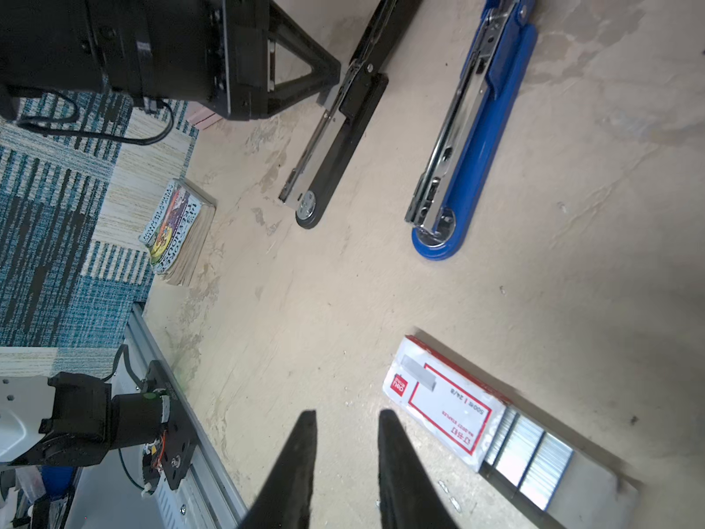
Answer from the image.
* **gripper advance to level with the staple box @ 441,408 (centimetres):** 5.8
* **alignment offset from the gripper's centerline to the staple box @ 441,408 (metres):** right 0.057, down 0.064
